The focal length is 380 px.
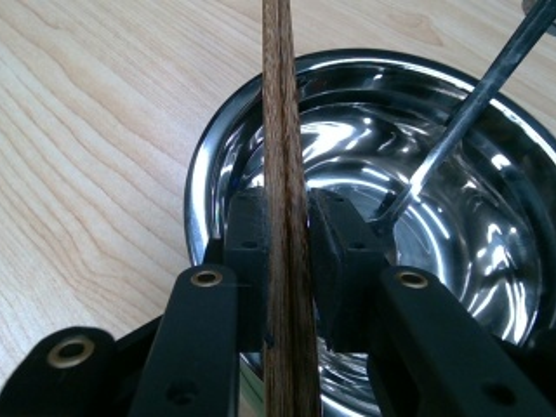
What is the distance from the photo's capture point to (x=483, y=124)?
0.490ft

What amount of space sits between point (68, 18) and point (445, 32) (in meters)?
0.230

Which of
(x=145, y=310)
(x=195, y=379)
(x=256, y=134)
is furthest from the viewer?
(x=145, y=310)

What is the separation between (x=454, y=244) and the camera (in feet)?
0.524

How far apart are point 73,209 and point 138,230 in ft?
0.099

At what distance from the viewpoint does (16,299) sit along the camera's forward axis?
140 mm

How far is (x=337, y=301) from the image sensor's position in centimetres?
7.8

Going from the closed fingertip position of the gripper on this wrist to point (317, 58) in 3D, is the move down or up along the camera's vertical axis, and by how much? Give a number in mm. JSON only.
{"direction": "up", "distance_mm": 64}

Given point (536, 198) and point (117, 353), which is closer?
point (117, 353)

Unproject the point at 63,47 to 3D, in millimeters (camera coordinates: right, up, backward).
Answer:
(-117, 88, -199)

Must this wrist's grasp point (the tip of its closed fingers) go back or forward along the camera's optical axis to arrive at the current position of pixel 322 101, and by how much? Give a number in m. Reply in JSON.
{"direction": "forward", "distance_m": 0.040}

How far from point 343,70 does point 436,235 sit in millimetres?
78

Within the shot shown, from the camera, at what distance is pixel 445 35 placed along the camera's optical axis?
0.244 m

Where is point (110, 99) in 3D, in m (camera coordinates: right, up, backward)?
(-0.086, 0.055, -0.187)

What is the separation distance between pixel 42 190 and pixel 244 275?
13.1cm

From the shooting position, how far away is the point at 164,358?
0.052 m

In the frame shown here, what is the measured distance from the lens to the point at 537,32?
0.142 m

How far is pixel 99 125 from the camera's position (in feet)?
0.589

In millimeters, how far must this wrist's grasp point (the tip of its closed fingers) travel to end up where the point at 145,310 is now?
71

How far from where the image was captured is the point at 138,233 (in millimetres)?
158

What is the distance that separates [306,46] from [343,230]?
0.567 ft

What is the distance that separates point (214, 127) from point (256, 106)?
0.052ft

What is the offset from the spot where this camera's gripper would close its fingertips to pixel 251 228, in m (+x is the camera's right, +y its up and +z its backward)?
(-0.008, 0.002, 0.029)

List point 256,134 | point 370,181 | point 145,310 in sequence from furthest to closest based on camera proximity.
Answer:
point 370,181 > point 145,310 > point 256,134

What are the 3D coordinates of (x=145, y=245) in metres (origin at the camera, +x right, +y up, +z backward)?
(-0.056, -0.016, -0.156)

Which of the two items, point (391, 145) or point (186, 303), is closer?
point (186, 303)

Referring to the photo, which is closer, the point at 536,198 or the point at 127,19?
the point at 536,198
